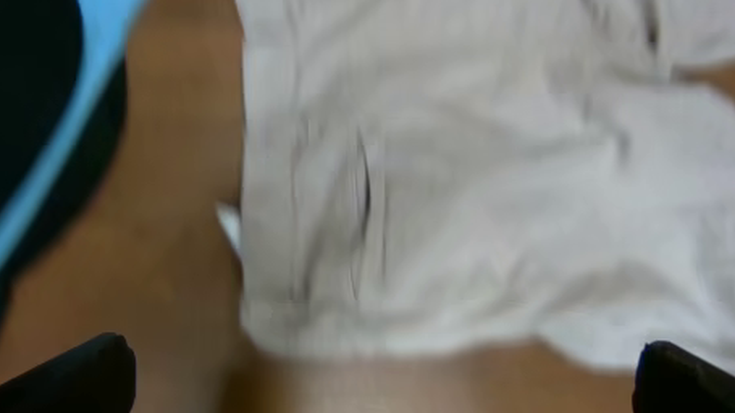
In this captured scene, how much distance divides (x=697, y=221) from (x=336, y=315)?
33.3 centimetres

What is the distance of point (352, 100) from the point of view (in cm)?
42.4

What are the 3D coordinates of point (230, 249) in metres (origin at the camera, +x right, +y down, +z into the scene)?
(-0.109, 0.034, 0.425)

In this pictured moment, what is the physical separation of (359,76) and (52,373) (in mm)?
370

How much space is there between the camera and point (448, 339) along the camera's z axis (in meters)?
0.446

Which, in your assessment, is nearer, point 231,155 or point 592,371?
point 231,155

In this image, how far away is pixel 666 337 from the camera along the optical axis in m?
0.466

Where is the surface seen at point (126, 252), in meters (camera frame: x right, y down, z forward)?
(-0.187, 0.035, 0.417)

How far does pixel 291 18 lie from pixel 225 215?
16.6 cm

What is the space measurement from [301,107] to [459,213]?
0.516 feet

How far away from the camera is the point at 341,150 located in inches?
16.80

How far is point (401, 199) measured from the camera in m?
0.434

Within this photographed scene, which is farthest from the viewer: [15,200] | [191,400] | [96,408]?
[191,400]

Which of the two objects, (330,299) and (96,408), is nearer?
(96,408)

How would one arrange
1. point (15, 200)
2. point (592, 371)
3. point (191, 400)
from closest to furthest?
point (15, 200), point (191, 400), point (592, 371)

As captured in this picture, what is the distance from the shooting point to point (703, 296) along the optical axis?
18.40 inches

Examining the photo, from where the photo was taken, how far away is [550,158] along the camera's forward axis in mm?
444

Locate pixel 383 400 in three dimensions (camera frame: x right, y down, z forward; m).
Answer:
(0.014, 0.163, 0.448)

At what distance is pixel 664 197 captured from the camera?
18.02 inches

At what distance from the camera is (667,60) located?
44.8 cm

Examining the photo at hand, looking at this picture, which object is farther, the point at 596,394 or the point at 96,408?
the point at 596,394

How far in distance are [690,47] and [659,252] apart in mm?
186

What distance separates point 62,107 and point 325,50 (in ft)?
0.658
